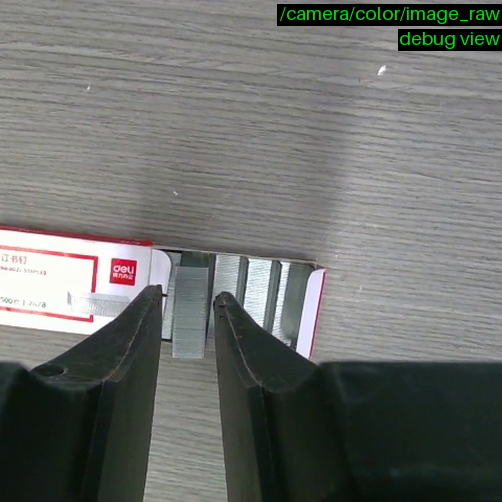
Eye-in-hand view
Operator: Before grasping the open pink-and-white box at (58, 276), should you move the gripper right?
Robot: nope
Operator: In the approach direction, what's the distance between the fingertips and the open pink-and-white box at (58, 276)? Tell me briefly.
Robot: Close to 13 mm.
